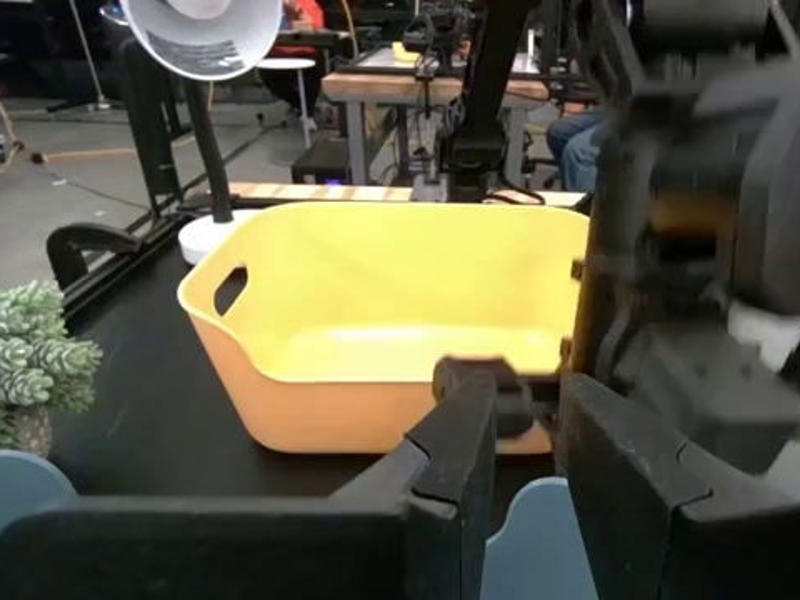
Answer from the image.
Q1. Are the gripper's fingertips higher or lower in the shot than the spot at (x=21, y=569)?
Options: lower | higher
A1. higher

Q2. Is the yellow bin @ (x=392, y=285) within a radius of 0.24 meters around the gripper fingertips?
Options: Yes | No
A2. No

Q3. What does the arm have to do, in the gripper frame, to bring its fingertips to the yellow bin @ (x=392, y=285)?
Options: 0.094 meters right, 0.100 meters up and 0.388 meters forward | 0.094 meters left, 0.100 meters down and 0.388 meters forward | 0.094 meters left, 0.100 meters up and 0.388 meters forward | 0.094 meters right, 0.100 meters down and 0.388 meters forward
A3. 0.094 meters left, 0.100 meters down and 0.388 meters forward

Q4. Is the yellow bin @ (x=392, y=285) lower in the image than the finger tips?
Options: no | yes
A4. no

